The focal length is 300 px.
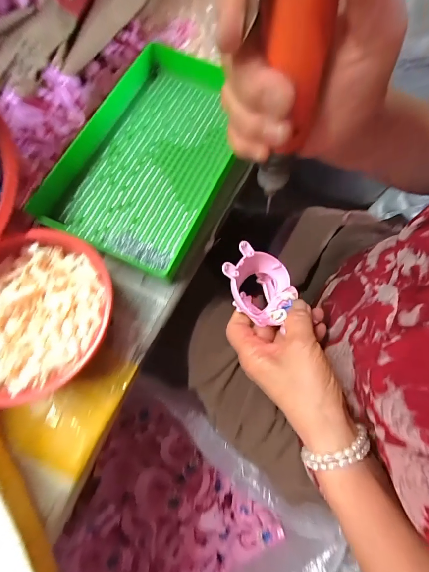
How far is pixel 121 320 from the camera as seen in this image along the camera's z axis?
282 mm

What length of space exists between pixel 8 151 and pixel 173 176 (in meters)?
0.147

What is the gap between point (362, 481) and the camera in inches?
8.04

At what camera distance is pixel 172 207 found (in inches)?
12.20

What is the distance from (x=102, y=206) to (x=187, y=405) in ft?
0.860

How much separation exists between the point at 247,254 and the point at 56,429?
0.227m

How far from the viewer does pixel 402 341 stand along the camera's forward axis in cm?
20.1

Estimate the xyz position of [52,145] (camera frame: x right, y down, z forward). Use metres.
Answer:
(-0.162, -0.140, 0.301)

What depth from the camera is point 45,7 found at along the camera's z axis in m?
0.312

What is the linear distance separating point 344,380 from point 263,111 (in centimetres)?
23.5

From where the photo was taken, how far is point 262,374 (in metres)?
0.244

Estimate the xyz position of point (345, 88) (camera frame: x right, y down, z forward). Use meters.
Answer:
(0.069, -0.104, 0.160)

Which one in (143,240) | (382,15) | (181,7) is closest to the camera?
(382,15)

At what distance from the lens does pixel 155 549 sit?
51.3 centimetres

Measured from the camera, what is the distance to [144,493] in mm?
503

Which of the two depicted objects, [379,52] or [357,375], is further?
[357,375]

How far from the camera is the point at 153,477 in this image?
512 millimetres

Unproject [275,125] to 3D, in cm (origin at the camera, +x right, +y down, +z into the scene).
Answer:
(3.3, -8.6, 16.2)

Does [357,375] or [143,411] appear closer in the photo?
[357,375]

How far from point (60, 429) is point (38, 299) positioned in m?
0.114

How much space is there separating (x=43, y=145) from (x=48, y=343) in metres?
0.202

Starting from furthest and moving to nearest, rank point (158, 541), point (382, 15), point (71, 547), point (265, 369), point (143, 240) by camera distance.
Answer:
1. point (158, 541)
2. point (71, 547)
3. point (143, 240)
4. point (265, 369)
5. point (382, 15)

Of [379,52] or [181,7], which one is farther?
[181,7]
